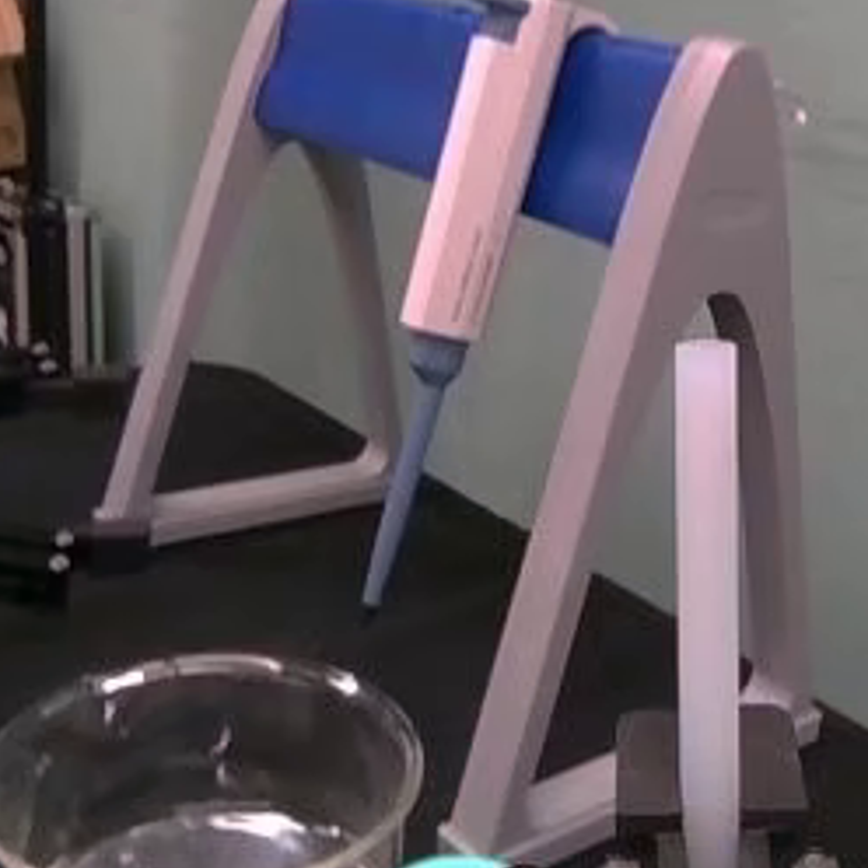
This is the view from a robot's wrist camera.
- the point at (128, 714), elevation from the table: 10.8cm
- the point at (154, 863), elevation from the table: 8.4cm
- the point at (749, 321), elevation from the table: 18.0cm
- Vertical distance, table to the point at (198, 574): 0.0cm
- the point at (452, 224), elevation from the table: 20.1cm
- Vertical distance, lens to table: 30.5cm
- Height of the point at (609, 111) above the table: 24.3cm
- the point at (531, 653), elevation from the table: 7.6cm
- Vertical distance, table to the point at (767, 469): 11.9cm
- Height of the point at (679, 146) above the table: 24.0cm
